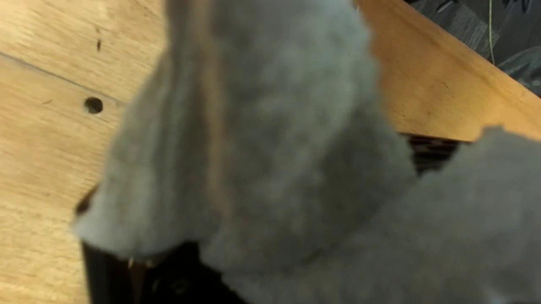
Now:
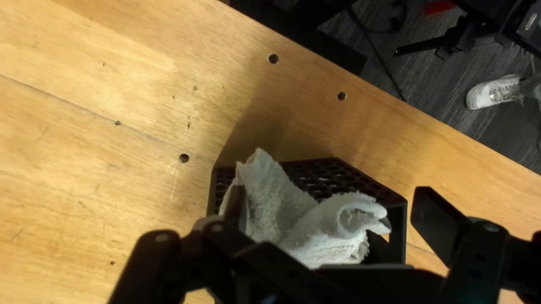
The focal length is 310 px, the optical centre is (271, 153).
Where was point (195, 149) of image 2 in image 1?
[114, 90]
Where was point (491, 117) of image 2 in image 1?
hidden
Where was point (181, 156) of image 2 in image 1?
[89, 102]
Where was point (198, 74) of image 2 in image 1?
out of view
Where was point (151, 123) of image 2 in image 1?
[25, 37]
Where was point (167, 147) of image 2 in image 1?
[58, 84]
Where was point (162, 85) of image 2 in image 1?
out of view
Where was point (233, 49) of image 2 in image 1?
out of view
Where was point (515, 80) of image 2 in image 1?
hidden
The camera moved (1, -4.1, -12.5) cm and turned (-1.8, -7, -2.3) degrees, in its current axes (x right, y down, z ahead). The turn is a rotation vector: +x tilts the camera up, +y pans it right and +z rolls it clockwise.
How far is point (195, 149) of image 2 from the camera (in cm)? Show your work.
In image 1: (114, 90)
Lens distortion: small
With the camera's turn undone = (114, 90) rotated by (1.8, 7, 2.3) degrees = (161, 78)
Disparity in y = 78 - 149 = -71 px
Pixels from centre = 78 - 153 = -75 px
Depth = (focal length · move down - pixels from centre · move ahead) / disparity = (310 · (-4.1) - (-75) · (-12.5)) / (-71) = (-1271 - 937.5) / (-71) = -2208.5 / (-71) = 31.1 cm
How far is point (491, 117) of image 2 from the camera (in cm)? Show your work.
In image 1: hidden, so can't triangulate
Depth ≈ 134.2 cm
